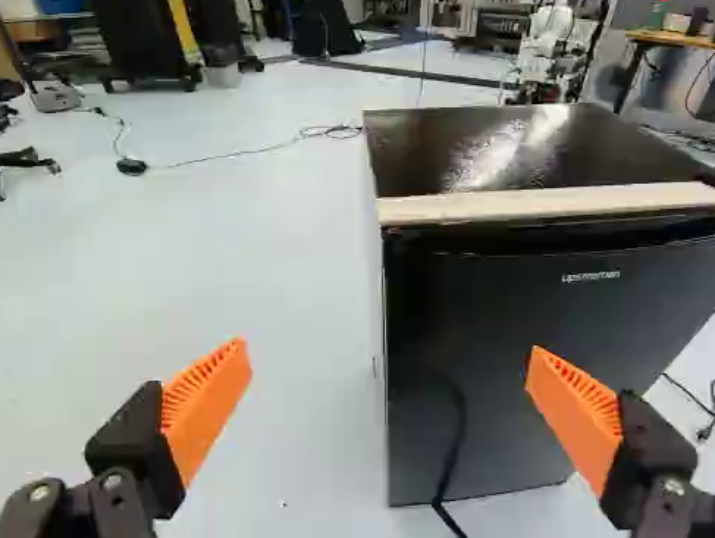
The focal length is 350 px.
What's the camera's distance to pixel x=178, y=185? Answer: 2262 millimeters.
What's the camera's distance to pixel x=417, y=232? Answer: 357 millimeters.
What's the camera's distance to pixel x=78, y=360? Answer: 1260 millimeters.
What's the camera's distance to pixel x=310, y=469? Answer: 929 millimeters.
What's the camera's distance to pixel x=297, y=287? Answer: 1487 millimeters.
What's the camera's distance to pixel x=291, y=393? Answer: 1108 millimeters.
